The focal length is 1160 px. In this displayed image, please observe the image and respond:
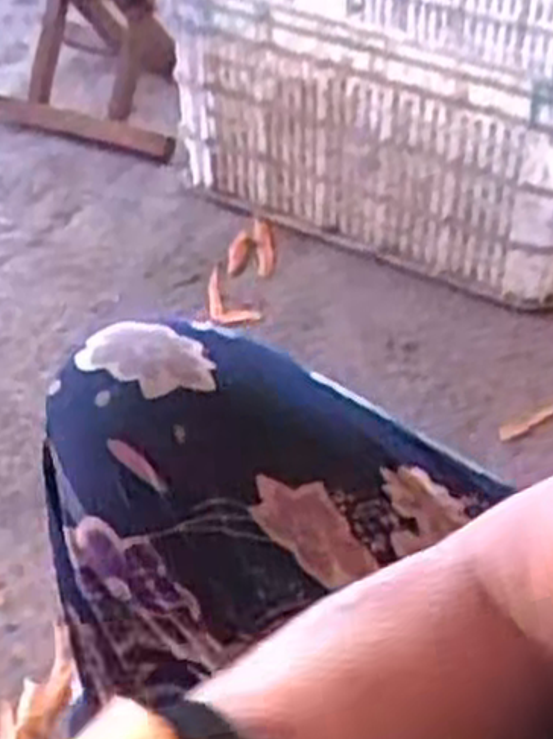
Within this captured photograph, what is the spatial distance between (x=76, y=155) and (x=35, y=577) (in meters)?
0.620

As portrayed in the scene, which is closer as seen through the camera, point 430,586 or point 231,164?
point 430,586

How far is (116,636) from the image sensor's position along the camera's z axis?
1.791 ft

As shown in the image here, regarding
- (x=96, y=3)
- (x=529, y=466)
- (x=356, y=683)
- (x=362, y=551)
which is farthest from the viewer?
(x=96, y=3)

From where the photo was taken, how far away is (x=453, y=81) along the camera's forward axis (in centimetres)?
112.6

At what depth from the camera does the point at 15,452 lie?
1.109 meters

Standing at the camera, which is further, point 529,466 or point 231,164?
point 231,164

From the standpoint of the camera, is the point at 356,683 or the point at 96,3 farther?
the point at 96,3

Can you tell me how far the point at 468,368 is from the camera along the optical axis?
45.99 inches

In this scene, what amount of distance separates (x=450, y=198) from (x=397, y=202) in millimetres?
69

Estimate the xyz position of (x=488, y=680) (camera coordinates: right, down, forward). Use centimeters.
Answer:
(7.2, 10.6, 39.0)

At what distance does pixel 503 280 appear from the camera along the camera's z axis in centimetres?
123.3

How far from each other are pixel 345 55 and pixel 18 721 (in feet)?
2.344

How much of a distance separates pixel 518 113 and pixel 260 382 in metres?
0.672

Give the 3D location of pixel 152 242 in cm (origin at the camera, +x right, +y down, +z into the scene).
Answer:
(-14.2, -14.3, 133.7)

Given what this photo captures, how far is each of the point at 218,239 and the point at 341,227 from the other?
0.466 feet

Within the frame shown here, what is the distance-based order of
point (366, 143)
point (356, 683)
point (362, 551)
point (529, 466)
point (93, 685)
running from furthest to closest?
point (366, 143) → point (529, 466) → point (93, 685) → point (362, 551) → point (356, 683)

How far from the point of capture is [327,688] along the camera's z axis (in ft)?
1.246

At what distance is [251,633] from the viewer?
0.498 m

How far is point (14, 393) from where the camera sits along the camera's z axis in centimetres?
117.0

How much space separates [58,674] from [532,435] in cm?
49.2

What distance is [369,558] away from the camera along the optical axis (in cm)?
49.2

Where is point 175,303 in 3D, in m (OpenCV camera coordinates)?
(-0.113, -0.072, 1.299)
